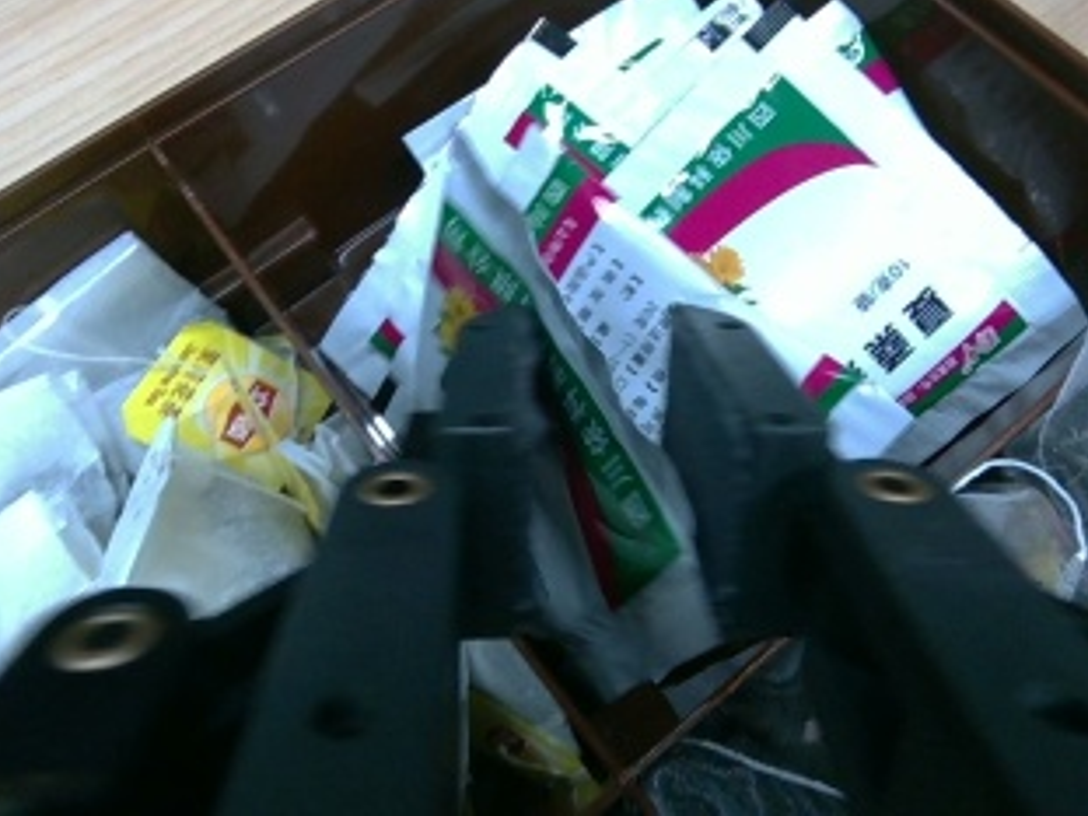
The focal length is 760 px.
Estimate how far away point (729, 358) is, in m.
0.095
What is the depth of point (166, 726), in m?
0.056
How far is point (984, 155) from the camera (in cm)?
14.3
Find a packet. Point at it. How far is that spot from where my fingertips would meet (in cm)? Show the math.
Where the fingertips would meet: pixel (579, 363), depth ≈ 10.8 cm
Packet: pixel (96, 327), depth ≈ 13.4 cm
Forward = object depth - fingertip depth = 13.4 - 10.8 = 2.6 cm
Right of the fingertips ≈ -8.5 cm
Down from the fingertips ≈ -0.8 cm
Straight-line distance = sqrt(forward^2 + right^2 + down^2) = sqrt(2.6^2 + (-8.5)^2 + (-0.8)^2) = 8.9 cm
